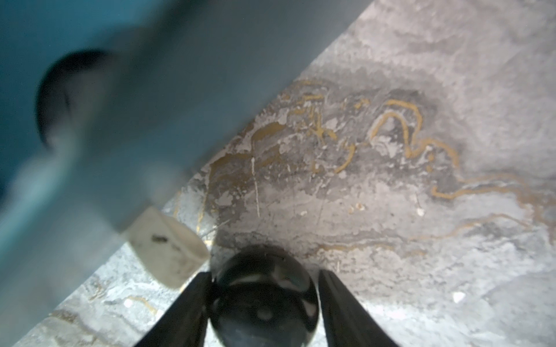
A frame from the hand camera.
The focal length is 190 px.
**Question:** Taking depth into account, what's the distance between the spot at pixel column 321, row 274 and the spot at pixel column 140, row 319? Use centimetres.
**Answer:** 10.9 cm

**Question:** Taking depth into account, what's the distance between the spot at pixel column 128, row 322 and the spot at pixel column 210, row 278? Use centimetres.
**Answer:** 7.0 cm

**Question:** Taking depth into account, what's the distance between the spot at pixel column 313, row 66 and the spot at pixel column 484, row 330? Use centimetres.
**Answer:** 14.2 cm

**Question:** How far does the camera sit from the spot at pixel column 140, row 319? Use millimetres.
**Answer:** 114 mm

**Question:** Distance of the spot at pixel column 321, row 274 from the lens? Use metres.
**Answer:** 0.090 m

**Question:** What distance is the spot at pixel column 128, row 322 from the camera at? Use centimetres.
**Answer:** 11.5 cm

